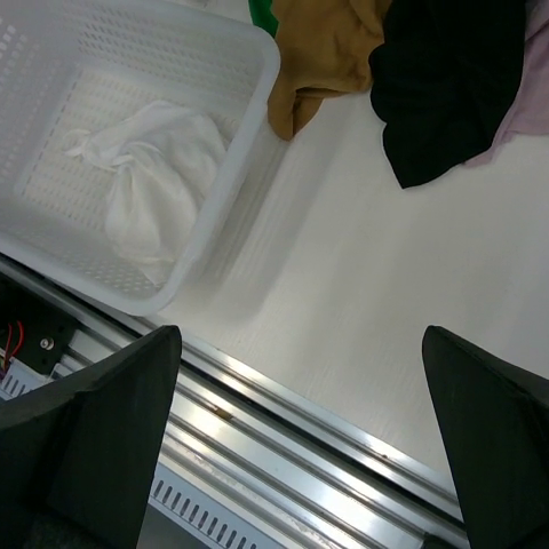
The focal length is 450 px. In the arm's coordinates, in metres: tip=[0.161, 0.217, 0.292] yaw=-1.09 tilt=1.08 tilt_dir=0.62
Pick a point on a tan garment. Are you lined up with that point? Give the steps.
Tan garment: pixel (327, 39)
Where the gripper would land if lowered vertically: (379, 355)
Error right in the picture ≈ -0.036 m
Error up in the picture ≈ 0.311 m
Picture right, in the arm's axes = (cos(yaw), sin(yaw)) = (cos(-1.09), sin(-1.09)) = (0.462, -0.887)
Picture up, in the arm's axes = (-sin(yaw), cos(yaw)) = (0.887, 0.462)
Move = error right × picture right + error up × picture up = -0.036 × (0.462, -0.887) + 0.311 × (0.887, 0.462) = (0.259, 0.176) m
Goal = tip + move = (0.161, 0.217) + (0.259, 0.176) = (0.420, 0.393) m
Distance to move = √(0.259² + 0.176²) = 0.313 m
Lined up (within 0.02 m)? 0.313 ≥ 0.02, so no
